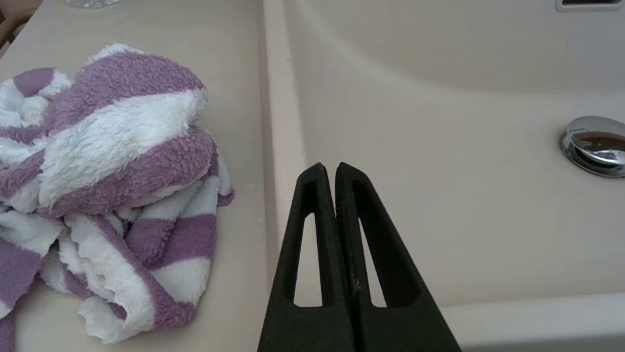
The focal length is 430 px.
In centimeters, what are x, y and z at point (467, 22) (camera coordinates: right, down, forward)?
(15.0, -14.9, 42.7)

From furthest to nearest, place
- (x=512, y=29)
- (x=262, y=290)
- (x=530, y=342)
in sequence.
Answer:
(x=512, y=29), (x=262, y=290), (x=530, y=342)

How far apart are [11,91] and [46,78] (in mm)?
25

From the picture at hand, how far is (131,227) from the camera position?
0.703ft

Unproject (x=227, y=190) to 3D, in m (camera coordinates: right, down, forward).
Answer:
(-0.051, 0.009, 0.252)

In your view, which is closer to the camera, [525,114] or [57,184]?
[57,184]

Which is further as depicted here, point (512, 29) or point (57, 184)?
point (512, 29)

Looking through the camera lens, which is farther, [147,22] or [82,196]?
[147,22]

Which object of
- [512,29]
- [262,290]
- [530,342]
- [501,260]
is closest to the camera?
[530,342]

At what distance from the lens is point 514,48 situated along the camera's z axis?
0.44 metres

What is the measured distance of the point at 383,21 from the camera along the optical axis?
416mm

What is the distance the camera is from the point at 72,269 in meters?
0.19

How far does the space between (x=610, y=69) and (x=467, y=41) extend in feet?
0.53

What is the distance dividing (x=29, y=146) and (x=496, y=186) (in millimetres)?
335

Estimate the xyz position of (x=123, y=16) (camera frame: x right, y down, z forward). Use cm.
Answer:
(-19.2, -16.2, 42.9)

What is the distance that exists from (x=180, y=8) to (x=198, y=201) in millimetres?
295

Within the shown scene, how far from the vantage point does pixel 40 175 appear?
17.4cm

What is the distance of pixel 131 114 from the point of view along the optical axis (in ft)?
0.60

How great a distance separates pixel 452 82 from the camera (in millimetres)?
452

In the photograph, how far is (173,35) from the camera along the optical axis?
1.322 ft

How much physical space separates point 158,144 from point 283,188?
5.9cm

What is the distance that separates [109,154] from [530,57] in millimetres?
427

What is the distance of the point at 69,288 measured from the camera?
0.19 m
